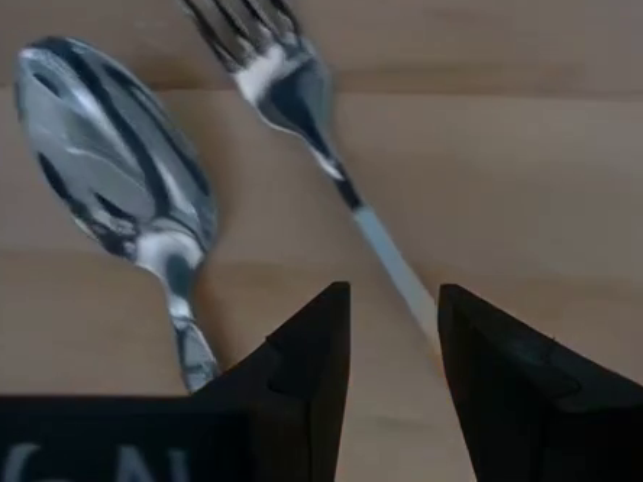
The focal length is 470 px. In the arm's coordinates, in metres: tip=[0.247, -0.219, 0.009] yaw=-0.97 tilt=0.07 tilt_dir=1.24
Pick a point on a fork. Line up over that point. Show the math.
Fork: at (296, 106)
Spot straight below the gripper: (397, 277)
Error right in the image ≈ -0.026 m
Error up in the image ≈ 0.045 m
Image right, in the arm's axes = (cos(yaw), sin(yaw)) = (cos(-0.97), sin(-0.97)) = (0.565, -0.825)
Image up, in the arm's axes = (-sin(yaw), cos(yaw)) = (0.825, 0.565)
Move = error right * image right + error up * image up = -0.026 * (0.565, -0.825) + 0.045 * (0.825, 0.565) = (0.022, 0.047) m
Target = tip + move = (0.247, -0.219) + (0.022, 0.047) = (0.269, -0.172) m
Length of the move = sqrt(0.022^2 + 0.047^2) = 0.052 m
Lined up before the move (within 0.02 m)? 0.052 >= 0.02, so no
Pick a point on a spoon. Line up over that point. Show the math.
Spoon: at (122, 164)
Spot straight below the gripper: (397, 277)
Error right in the image ≈ -0.071 m
Error up in the image ≈ 0.031 m
Image right, in the arm's axes = (cos(yaw), sin(yaw)) = (cos(-0.97), sin(-0.97)) = (0.565, -0.825)
Image up, in the arm's axes = (-sin(yaw), cos(yaw)) = (0.825, 0.565)
Move = error right * image right + error up * image up = -0.071 * (0.565, -0.825) + 0.031 * (0.825, 0.565) = (-0.015, 0.076) m
Target = tip + move = (0.247, -0.219) + (-0.015, 0.076) = (0.232, -0.143) m
Length of the move = sqrt((-0.015)^2 + 0.076^2) = 0.077 m
Lined up before the move (within 0.02 m)? 0.077 >= 0.02, so no
